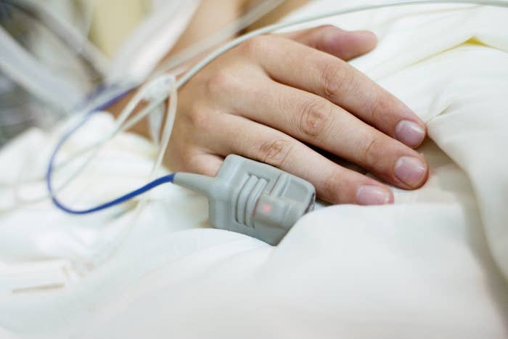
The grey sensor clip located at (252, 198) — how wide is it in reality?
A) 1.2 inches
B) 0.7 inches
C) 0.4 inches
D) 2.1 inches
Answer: A
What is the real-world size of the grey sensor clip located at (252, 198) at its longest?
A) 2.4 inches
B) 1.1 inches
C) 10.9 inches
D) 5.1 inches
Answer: A
